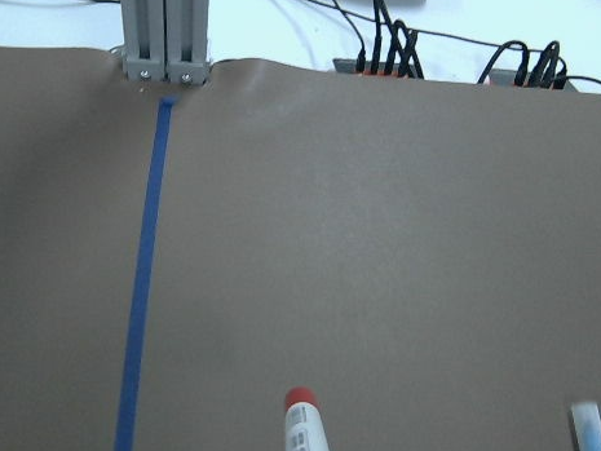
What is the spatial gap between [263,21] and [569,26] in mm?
358

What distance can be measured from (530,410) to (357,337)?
10.8cm

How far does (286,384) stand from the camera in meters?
0.349

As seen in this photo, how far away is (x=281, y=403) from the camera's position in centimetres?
34.2

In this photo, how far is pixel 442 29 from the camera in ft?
2.146

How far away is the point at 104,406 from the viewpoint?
321mm

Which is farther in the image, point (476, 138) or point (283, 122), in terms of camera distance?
point (476, 138)

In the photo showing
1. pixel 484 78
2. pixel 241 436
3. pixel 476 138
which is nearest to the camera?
pixel 241 436

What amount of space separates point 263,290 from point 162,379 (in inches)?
3.36

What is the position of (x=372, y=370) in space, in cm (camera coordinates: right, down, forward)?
(4.3, 8.6, 36.5)

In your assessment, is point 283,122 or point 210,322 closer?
point 210,322

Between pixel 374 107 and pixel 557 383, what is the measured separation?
0.256 meters

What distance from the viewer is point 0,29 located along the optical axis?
0.529 metres

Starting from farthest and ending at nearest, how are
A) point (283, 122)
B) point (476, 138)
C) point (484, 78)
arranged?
point (484, 78) → point (476, 138) → point (283, 122)

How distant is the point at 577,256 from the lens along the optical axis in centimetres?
45.2

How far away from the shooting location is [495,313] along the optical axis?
1.335 ft

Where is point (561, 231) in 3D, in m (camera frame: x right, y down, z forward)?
(0.197, 0.004, 0.464)

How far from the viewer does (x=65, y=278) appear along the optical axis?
0.364 metres

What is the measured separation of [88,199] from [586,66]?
0.534m

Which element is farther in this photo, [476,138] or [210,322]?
[476,138]

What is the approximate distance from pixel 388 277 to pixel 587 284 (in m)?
0.145

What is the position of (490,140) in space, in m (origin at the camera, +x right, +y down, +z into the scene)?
(0.161, -0.073, 0.515)

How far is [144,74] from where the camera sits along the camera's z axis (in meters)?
0.466
